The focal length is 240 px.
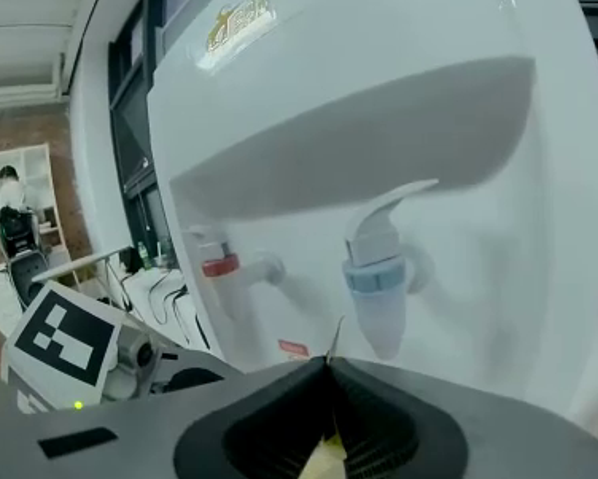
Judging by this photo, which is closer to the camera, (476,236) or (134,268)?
(476,236)

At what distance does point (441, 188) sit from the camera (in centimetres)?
10.0

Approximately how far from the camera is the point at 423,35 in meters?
0.07

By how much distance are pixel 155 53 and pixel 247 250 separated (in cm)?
202.8

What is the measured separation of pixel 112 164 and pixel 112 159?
1.94 inches

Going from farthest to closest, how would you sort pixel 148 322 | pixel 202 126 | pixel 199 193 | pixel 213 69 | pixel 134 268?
pixel 134 268 → pixel 148 322 → pixel 199 193 → pixel 202 126 → pixel 213 69

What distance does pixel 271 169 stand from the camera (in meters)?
0.15

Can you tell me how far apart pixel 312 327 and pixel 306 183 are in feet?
0.37

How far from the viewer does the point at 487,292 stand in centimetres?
9.7

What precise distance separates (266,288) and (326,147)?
0.13 m

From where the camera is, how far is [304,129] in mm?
121

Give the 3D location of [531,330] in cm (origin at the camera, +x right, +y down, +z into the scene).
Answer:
(11.6, 4.7, 8.4)

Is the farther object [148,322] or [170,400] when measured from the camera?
[148,322]

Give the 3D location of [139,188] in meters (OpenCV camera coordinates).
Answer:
(-1.377, -0.430, 1.871)

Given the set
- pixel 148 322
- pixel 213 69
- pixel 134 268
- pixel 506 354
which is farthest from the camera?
pixel 134 268

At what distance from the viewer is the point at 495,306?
95 millimetres

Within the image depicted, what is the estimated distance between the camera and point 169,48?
1307mm

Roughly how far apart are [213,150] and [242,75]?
5.6 cm

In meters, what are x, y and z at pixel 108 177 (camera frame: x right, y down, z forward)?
(-1.876, -0.598, 2.031)

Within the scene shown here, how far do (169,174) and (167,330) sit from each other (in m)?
1.40

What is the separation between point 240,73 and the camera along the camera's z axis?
127 mm

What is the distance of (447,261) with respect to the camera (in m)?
0.11

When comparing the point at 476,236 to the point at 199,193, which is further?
the point at 199,193
